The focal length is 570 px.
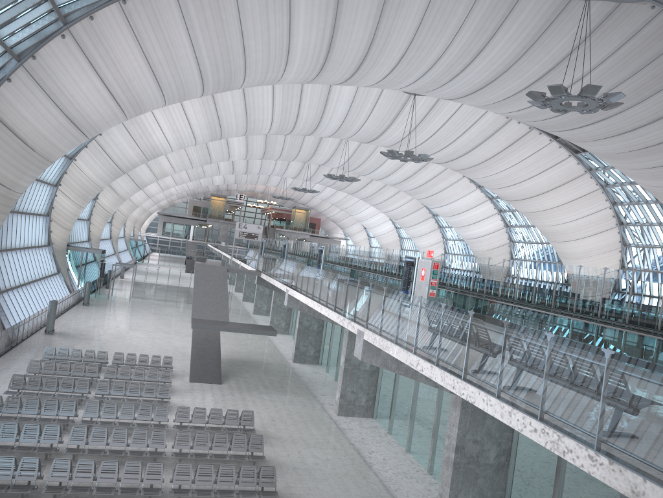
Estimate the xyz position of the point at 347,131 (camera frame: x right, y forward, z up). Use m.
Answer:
(1.36, 49.18, 10.07)

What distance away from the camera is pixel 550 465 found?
1312cm

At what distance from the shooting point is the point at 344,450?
1955 centimetres

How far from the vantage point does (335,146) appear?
63.9 m

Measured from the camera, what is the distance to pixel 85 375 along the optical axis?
22766 mm

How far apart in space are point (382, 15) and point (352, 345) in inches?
584

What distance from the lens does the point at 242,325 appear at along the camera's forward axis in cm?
2512

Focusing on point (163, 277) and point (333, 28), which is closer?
point (333, 28)

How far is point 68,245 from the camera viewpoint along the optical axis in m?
50.4

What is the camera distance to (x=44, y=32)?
2186 centimetres

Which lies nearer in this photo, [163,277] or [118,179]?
[163,277]

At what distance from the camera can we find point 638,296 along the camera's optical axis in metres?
13.7

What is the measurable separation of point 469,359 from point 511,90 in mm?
27301

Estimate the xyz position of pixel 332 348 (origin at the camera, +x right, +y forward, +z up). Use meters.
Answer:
(0.05, 31.68, -5.48)

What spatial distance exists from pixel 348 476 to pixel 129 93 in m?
19.5

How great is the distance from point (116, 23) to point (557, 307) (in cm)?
1958

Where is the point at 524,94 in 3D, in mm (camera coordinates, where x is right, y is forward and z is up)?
(11035, 32784, 8780)

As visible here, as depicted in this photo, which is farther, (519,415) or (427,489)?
(427,489)

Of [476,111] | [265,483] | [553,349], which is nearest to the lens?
[553,349]

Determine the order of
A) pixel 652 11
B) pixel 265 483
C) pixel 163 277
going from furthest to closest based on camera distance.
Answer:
pixel 163 277 → pixel 652 11 → pixel 265 483

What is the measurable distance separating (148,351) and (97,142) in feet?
58.7

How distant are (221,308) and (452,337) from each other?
19.0 meters

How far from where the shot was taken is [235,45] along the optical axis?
85.6ft
